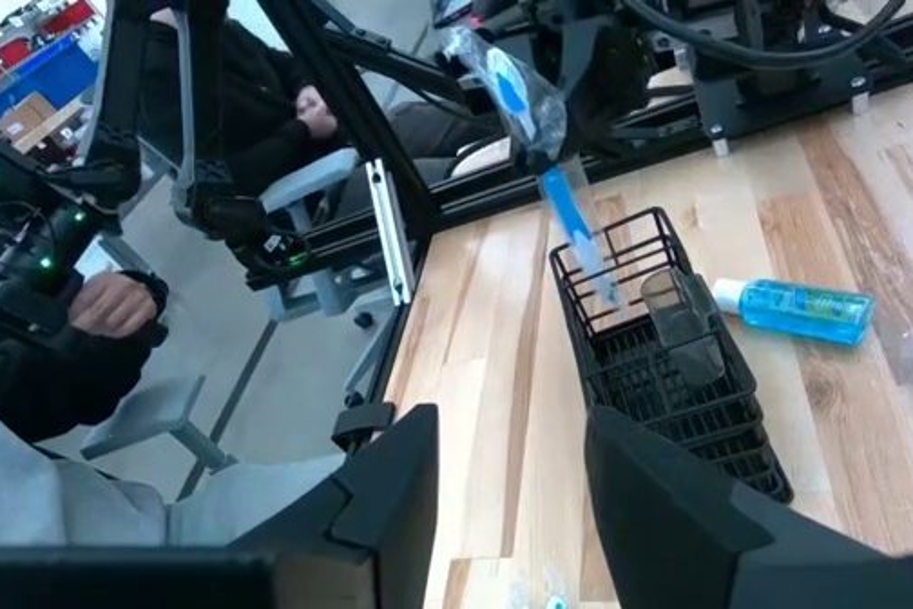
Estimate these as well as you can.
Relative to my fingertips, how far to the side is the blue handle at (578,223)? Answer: right 55 millimeters
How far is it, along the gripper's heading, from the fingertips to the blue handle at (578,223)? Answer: about 223 millimeters
